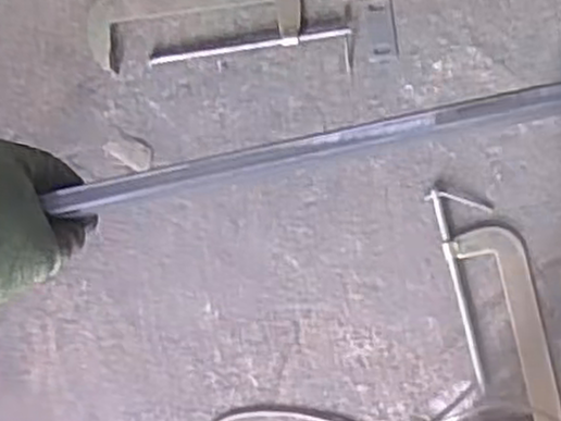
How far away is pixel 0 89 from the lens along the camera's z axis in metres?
1.415

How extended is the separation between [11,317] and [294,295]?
44.7cm

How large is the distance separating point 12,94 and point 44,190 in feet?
3.320

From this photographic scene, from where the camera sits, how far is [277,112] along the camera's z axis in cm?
130.7

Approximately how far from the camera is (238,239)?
1.296 meters

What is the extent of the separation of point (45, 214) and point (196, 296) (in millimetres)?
853

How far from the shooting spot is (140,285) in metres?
1.315

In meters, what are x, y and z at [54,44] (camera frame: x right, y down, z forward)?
(-0.363, -0.268, 1.400)

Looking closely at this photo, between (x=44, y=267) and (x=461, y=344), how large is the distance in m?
0.867

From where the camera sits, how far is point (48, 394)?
1327mm

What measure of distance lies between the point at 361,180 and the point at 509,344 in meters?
0.322

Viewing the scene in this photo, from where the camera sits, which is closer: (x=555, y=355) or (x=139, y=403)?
(x=555, y=355)

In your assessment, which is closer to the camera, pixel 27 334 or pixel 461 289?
pixel 461 289

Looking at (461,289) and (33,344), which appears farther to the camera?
(33,344)

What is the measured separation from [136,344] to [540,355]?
60.4cm

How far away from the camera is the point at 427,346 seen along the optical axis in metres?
1.225

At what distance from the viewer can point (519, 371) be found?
1.186 metres

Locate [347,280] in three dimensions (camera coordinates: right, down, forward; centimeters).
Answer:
(9.9, 10.3, 125.7)

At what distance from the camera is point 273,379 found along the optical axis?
126.6cm

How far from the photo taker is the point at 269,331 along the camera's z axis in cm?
127.6

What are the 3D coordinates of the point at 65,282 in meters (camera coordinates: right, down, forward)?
(-0.336, 0.113, 1.346)
